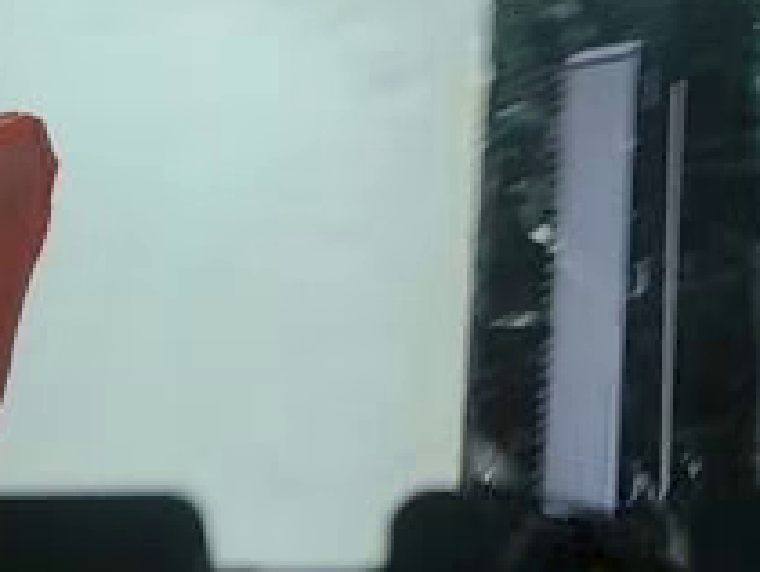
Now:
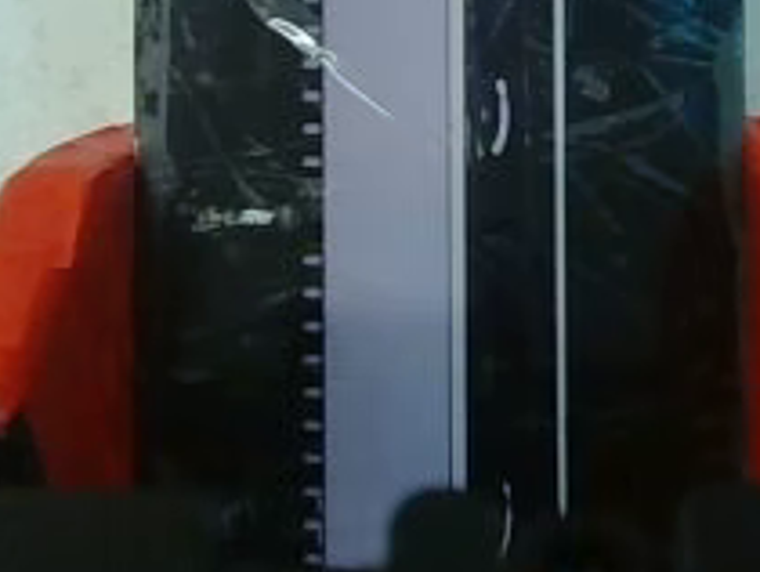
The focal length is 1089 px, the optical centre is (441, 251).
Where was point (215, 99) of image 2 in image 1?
[526, 273]
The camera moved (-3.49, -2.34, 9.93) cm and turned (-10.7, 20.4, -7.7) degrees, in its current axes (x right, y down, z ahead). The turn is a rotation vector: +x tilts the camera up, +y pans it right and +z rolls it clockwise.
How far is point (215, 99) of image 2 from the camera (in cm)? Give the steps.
Same point in image 1: (526, 273)
Lens distortion: small
Without the rotation = (526, 273) rotated by (10.7, -20.4, 7.7) degrees = (139, 48)
Parallax in x = 139 - 215 = -76 px
Pixels from centre = 139 - 441 = -302 px
Depth = (focal length * move right - pixels from centre * move ahead) / parallax = (1089 * (-3.49) - (-302) * 9.93) / (-76) = (-3800.61 - (-2998.86)) / (-76) = -801.75 / (-76) = 10.5 cm
